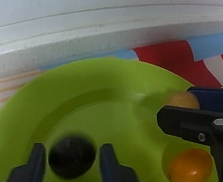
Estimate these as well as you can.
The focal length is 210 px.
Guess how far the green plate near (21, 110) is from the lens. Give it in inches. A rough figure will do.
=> 6 inches
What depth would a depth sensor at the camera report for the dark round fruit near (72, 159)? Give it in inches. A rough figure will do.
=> 4 inches
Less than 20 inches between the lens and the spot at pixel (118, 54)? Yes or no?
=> Yes
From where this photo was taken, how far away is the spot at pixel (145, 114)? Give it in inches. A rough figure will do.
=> 7 inches
